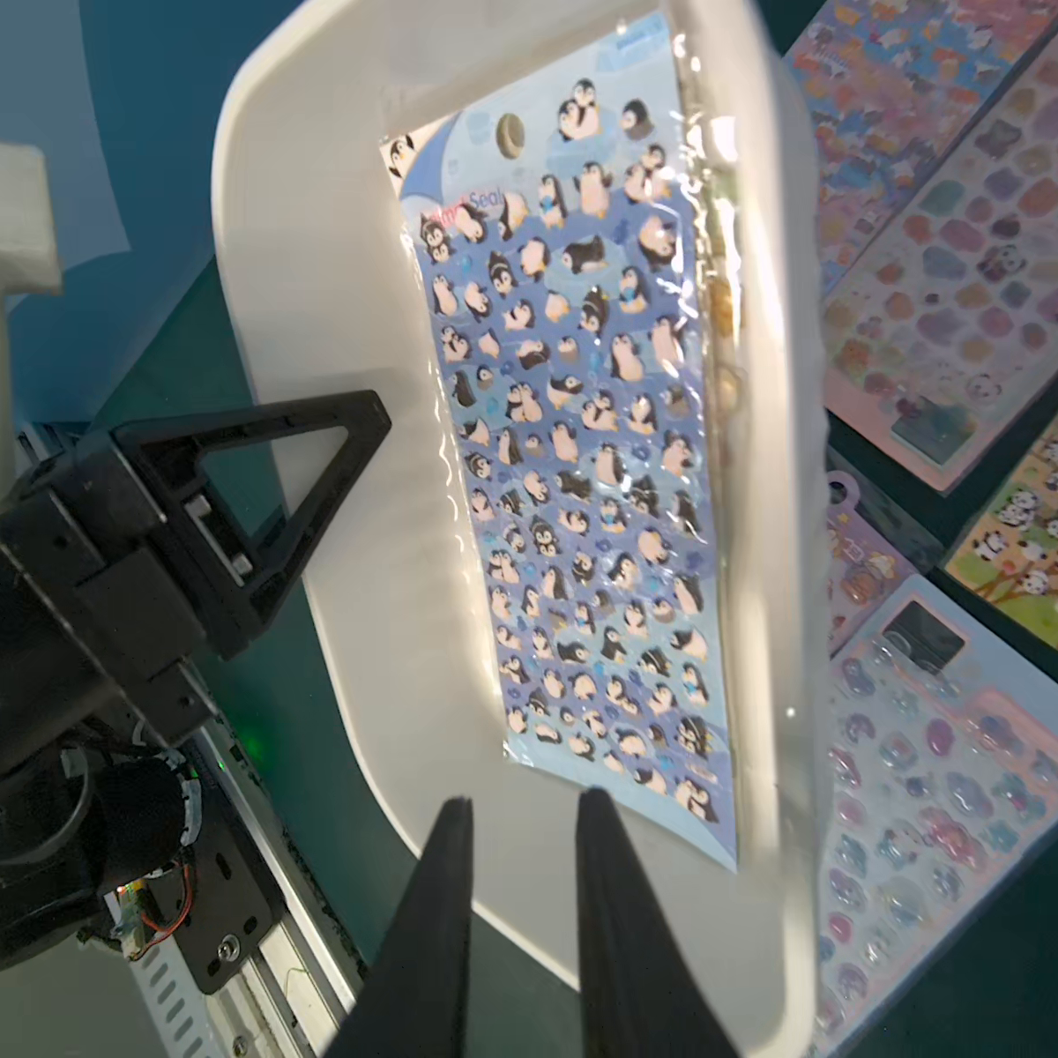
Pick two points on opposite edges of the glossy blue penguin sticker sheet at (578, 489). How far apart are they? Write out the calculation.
Physical size ≈ 21.0 cm
Opposite edges: (525, 78), (619, 801)
Size in the image = √((619 − 525)² + (801 − 78)²) = 729 px
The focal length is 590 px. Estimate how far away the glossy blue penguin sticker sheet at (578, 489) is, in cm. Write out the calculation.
Depth = focal length × physical size ÷ size in the image = 590 × 21.0 ÷ 729 = 17.0 cm
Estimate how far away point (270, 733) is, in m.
0.38
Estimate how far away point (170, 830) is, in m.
0.35
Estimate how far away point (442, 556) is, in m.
0.23
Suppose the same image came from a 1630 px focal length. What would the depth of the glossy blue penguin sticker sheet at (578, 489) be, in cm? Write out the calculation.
Depth = focal length × physical size ÷ size in the image = 1630 × 21.0 ÷ 729 = 47.0 cm
